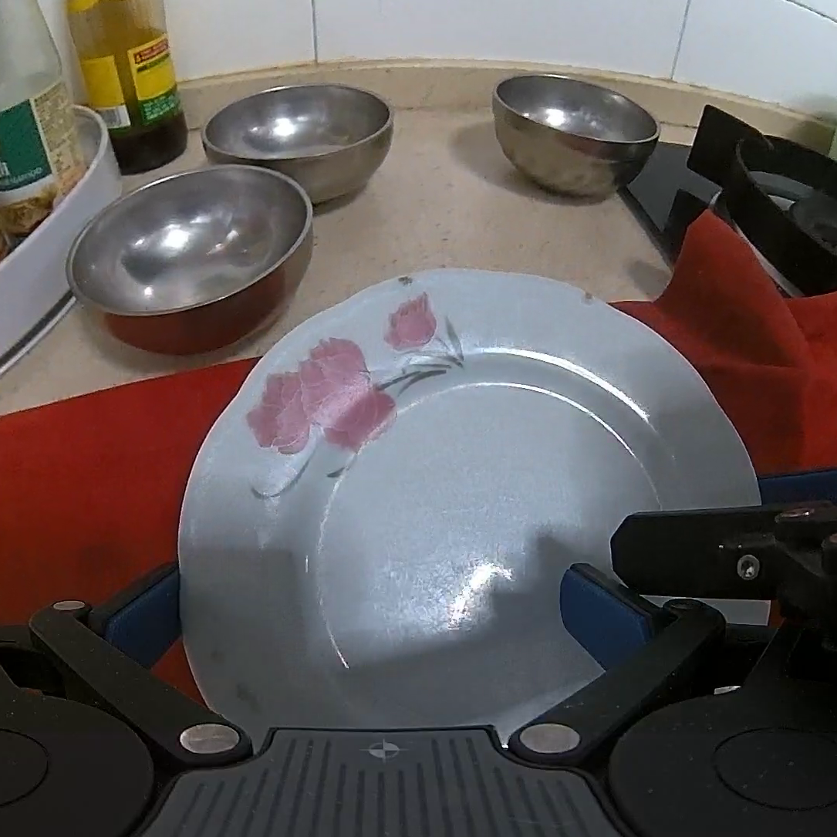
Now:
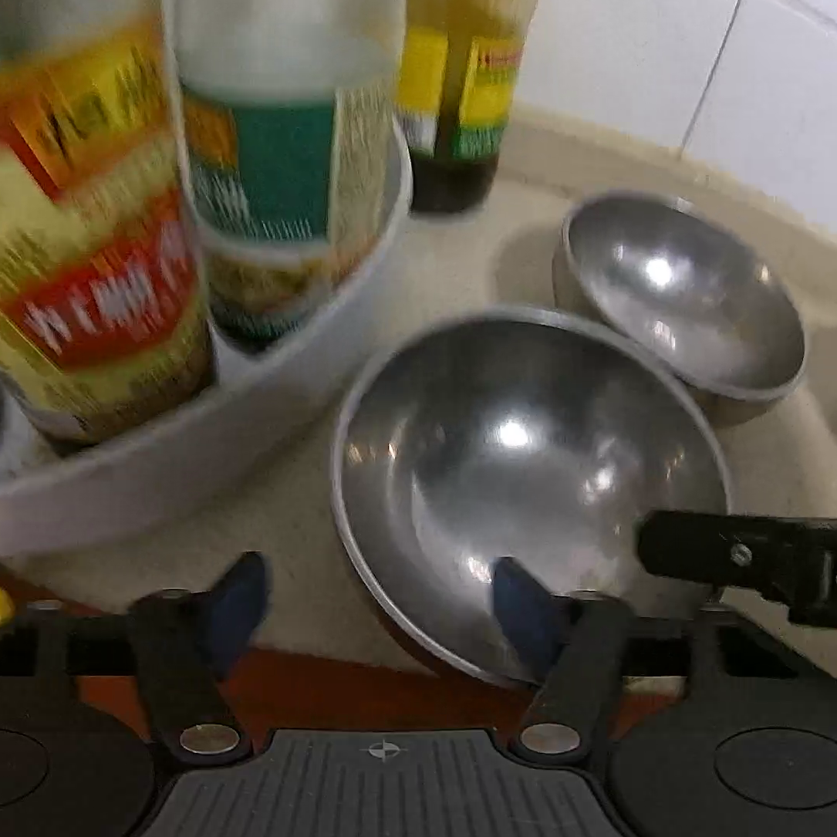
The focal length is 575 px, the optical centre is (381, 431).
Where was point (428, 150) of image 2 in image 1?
[127, 125]
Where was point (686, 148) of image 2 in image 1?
[319, 54]
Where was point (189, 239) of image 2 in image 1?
out of view
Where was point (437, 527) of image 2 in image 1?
[136, 279]
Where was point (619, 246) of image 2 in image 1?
[253, 126]
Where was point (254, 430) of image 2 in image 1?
[40, 281]
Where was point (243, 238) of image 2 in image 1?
[11, 189]
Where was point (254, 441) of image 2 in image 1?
[42, 290]
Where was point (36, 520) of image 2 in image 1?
out of view
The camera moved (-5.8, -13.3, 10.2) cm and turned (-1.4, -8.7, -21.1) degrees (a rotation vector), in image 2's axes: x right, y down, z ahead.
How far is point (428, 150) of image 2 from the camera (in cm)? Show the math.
Same point in image 1: (127, 125)
Lens distortion: too large to triangulate
Depth ≈ 24.5 cm
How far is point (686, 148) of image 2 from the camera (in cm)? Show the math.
Same point in image 1: (319, 54)
Lens distortion: too large to triangulate
Depth ≈ 27.3 cm
